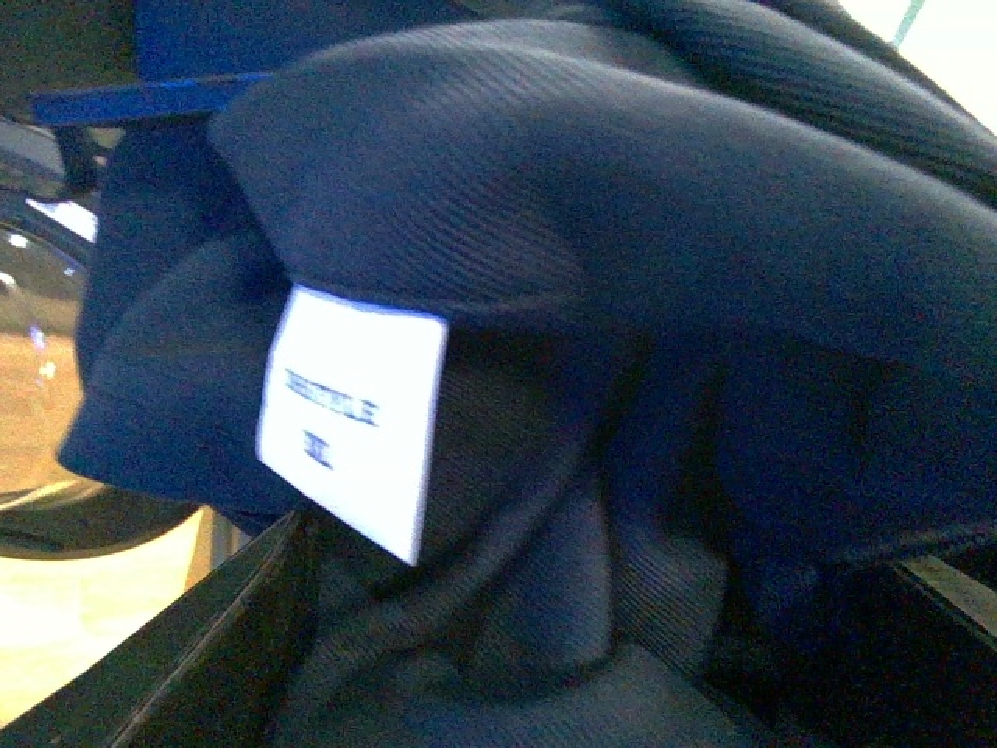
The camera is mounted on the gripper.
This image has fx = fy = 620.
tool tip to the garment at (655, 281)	5.2cm.
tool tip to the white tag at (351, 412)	4.2cm.
